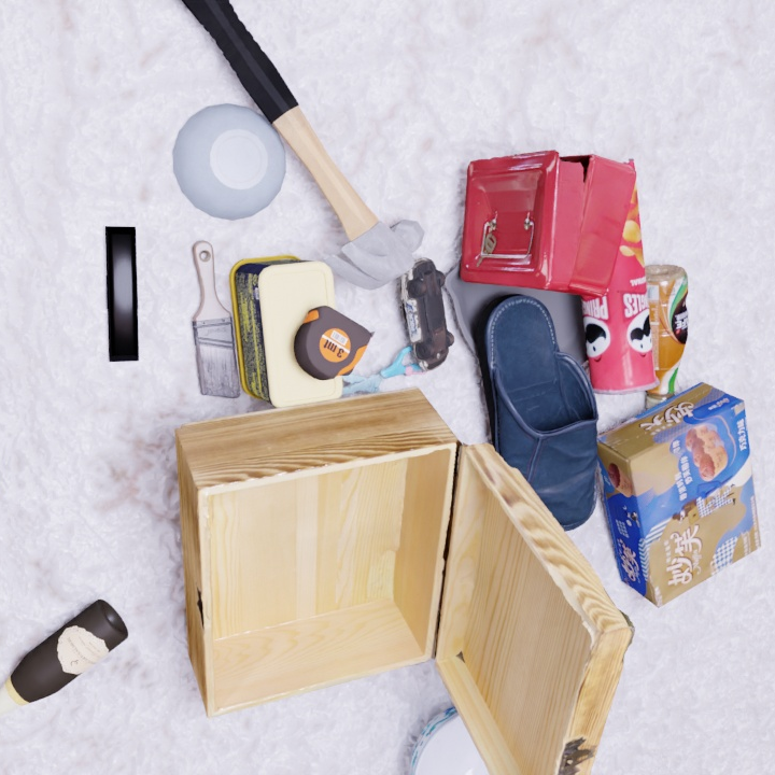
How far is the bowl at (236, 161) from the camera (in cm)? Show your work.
Endpoints: (228, 104), (229, 220)
True size ≈ 10.6 cm
Apparent size = √((229 − 228)² + (220 − 104)²) = 116 px
Focal length ≈ 990 px
Depth = focal length × true size / apparent size = 990 × 10.6 / 116 = 90.5 cm
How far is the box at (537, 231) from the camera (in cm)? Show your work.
Endpoints: (463, 222), (626, 222)
True size ≈ 15.3 cm
Apparent size = 626 − 463 = 163 px
Depth = focal length × true size / apparent size = 990 × 15.3 / 163 = 92.9 cm
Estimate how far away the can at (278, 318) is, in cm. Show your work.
Endpoints: (284, 255), (284, 407)
True size ≈ 14.0 cm
Apparent size = 407 − 255 = 152 px
Depth = focal length × true size / apparent size = 990 × 14.0 / 152 = 91.2 cm
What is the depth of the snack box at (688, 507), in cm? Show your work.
Endpoints: (676, 394), (676, 597)
True size ≈ 22.6 cm
Apparent size = 597 − 394 = 203 px
Depth = focal length × true size / apparent size = 990 × 22.6 / 203 = 110.2 cm
